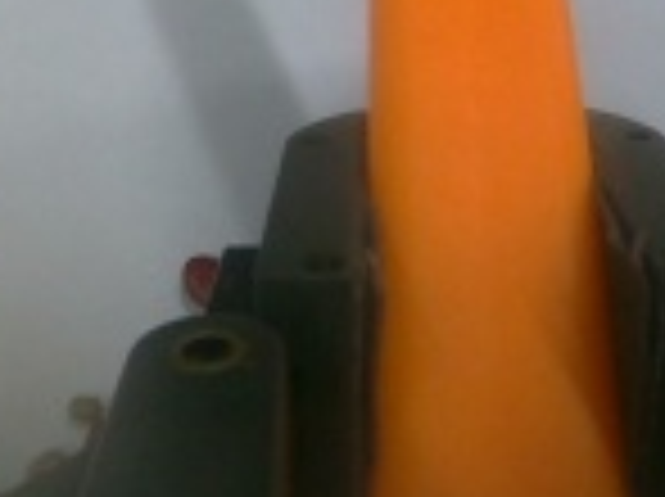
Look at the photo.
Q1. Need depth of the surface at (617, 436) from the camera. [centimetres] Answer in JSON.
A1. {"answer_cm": 8.1}

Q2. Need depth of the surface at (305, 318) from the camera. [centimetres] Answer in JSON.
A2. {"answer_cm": 7.7}

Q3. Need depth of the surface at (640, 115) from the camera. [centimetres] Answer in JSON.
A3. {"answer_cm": 18.4}

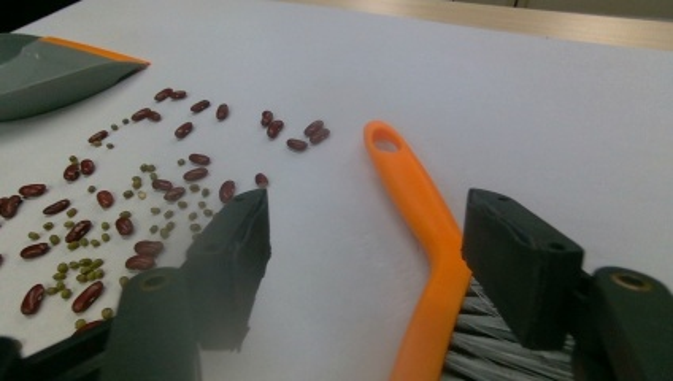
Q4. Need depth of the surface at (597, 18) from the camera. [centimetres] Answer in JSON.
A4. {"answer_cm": 33.8}

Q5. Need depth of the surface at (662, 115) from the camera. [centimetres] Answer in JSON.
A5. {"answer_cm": 20.9}

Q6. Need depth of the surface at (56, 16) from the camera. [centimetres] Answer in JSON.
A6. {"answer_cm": 45.7}

